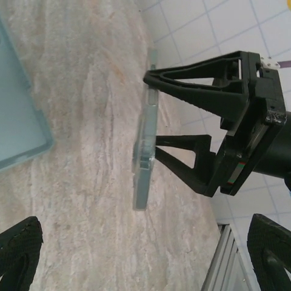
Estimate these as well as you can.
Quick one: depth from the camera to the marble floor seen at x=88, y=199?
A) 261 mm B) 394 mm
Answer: A) 261 mm
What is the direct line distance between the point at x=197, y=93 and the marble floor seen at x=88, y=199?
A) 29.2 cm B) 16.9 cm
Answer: B) 16.9 cm
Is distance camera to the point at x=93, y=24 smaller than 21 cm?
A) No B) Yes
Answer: A) No
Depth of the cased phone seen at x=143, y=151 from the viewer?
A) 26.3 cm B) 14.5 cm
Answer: B) 14.5 cm
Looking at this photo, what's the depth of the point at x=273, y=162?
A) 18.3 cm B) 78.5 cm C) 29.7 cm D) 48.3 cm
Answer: A) 18.3 cm
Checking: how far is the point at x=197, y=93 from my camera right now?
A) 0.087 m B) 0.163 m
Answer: B) 0.163 m
